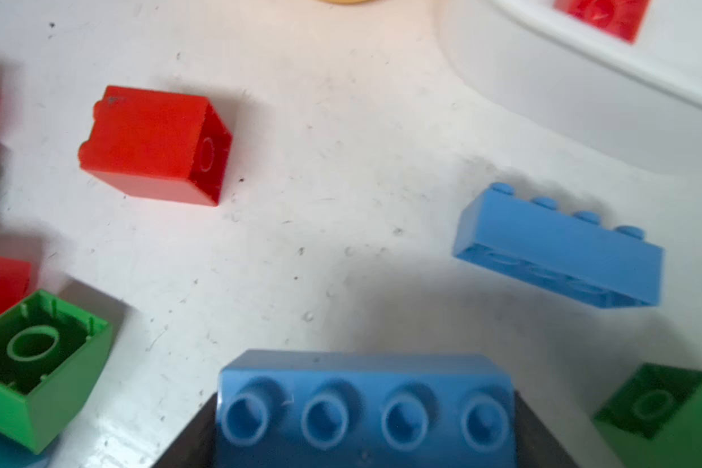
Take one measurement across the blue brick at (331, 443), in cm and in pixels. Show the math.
True size ≈ 5.7 cm
Opposite edges: (216, 443), (514, 443)
Apparent size = 514 - 216 = 298 px
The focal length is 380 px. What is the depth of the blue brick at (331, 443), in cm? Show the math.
Distance = focal length × true size / apparent size = 380 × 5.7 / 298 = 7.3 cm
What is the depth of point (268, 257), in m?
0.16
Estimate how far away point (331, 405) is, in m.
0.07
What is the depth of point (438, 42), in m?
0.18
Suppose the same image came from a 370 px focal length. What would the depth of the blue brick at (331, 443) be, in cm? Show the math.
Distance = focal length × true size / apparent size = 370 × 5.7 / 298 = 7.1 cm
